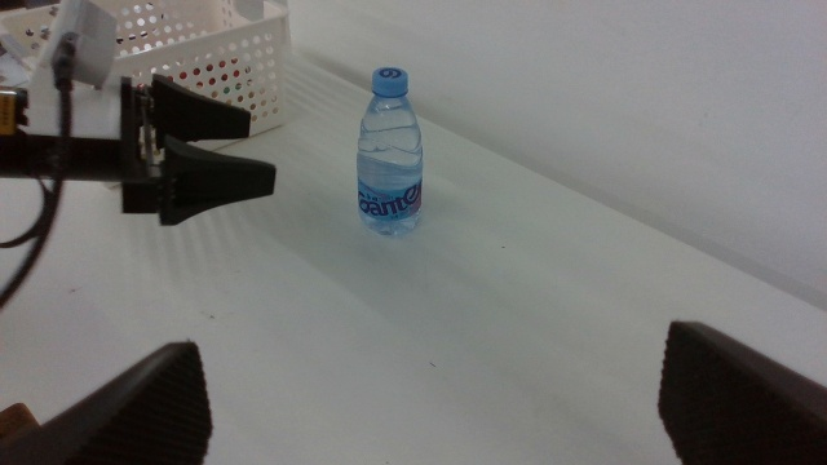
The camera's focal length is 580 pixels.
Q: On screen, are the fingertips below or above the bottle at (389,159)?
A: below
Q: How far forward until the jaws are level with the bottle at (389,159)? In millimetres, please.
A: around 437 millimetres
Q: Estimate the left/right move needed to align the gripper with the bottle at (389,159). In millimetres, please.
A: left 29 millimetres
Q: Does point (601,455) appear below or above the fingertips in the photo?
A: below
